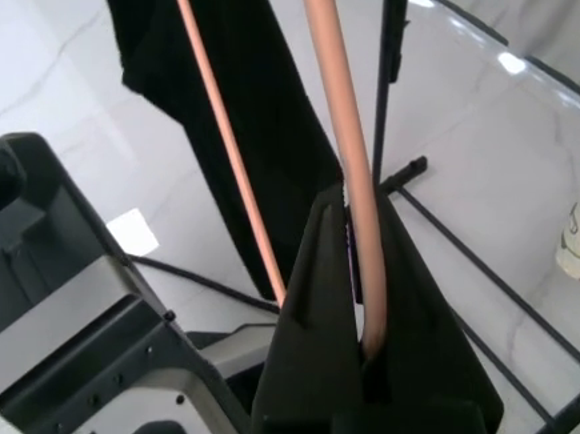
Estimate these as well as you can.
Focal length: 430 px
- which farther pixel (579, 43) or pixel (47, 321): pixel (579, 43)
- which farther pixel (138, 125) or pixel (256, 318): pixel (138, 125)
- which farther pixel (166, 147) or pixel (226, 318): pixel (166, 147)
- pixel (142, 228) distance to camera: 1.31 m
- distance from pixel (166, 147) to pixel (138, 125): 0.14 m
